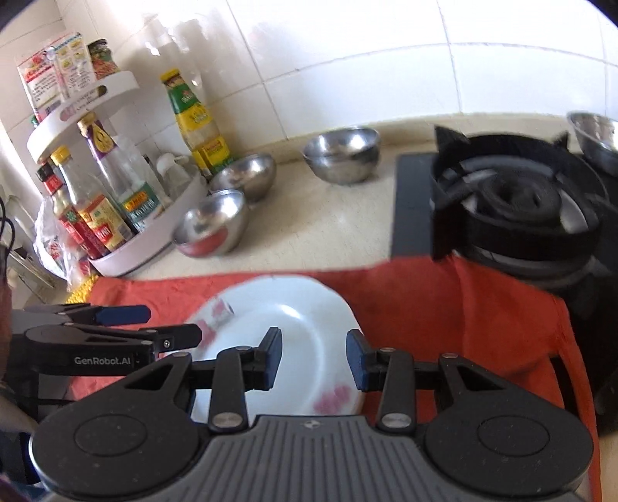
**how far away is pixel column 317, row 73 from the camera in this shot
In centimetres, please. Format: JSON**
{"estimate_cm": 41.5}

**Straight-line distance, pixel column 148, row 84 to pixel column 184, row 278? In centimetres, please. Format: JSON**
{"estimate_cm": 47.9}

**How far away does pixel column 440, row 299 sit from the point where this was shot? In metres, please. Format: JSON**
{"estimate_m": 0.214}

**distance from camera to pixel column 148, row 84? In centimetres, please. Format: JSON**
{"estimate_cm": 47.5}

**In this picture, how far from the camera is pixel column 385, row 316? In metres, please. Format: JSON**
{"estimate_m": 0.225}

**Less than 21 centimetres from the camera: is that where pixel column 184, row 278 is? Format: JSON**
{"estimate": false}

